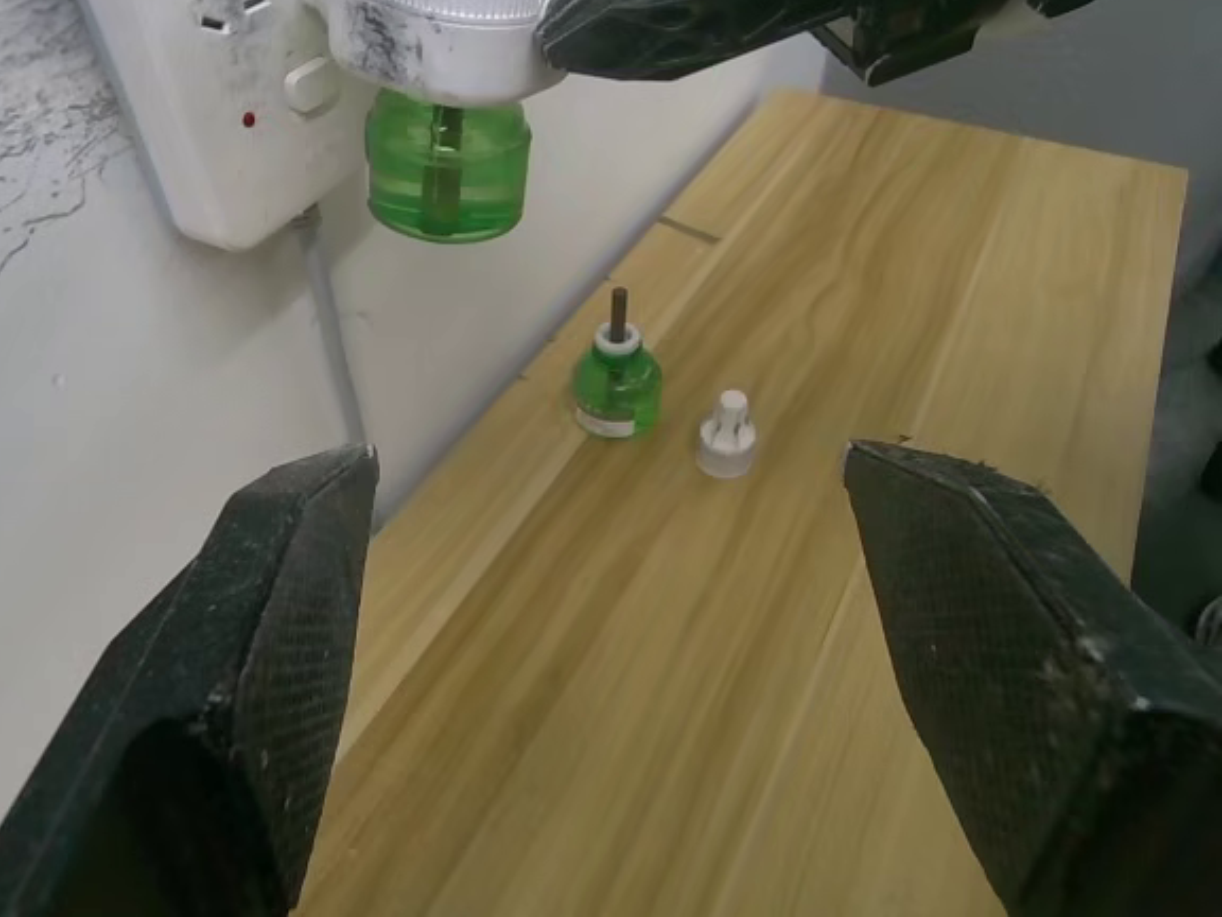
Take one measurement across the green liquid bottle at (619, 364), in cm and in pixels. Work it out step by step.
True size ≈ 3.7 cm
Endpoints: (578, 364), (656, 364)
Apparent size = 656 - 578 = 78 px
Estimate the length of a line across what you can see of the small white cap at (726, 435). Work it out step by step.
True size ≈ 2.6 cm
Endpoints: (701, 435), (756, 435)
Apparent size = 756 - 701 = 55 px
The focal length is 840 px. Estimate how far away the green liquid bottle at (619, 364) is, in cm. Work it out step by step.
Distance from the camera = focal length · true size / apparent size = 840 · 3.7 / 78 = 39.8 cm
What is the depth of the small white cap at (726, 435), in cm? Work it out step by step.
Distance from the camera = focal length · true size / apparent size = 840 · 2.6 / 55 = 39.7 cm
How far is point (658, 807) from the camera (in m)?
0.299
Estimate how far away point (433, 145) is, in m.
0.190
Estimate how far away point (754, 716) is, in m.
0.319
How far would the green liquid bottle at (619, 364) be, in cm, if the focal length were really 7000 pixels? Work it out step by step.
Distance from the camera = focal length · true size / apparent size = 7000 · 3.7 / 78 = 332.1 cm
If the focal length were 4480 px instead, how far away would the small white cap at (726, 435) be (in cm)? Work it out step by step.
Distance from the camera = focal length · true size / apparent size = 4480 · 2.6 / 55 = 211.8 cm
